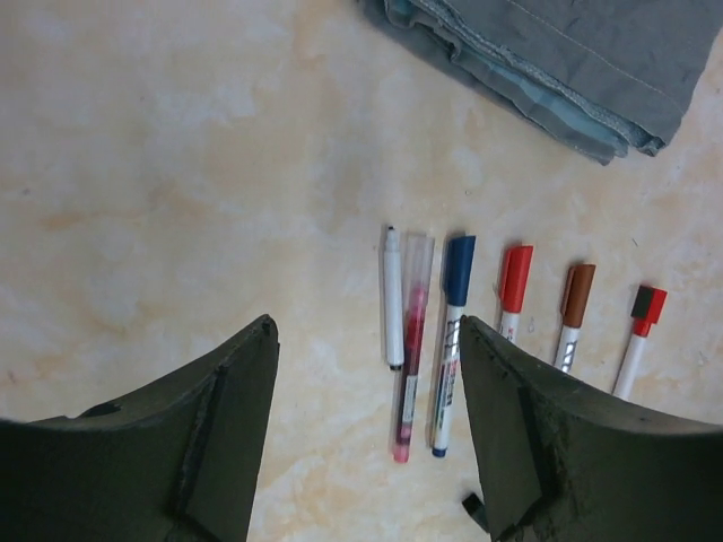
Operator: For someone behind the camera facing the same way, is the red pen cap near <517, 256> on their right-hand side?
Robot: yes
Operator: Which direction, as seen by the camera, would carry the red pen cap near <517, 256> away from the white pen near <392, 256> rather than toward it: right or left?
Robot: right
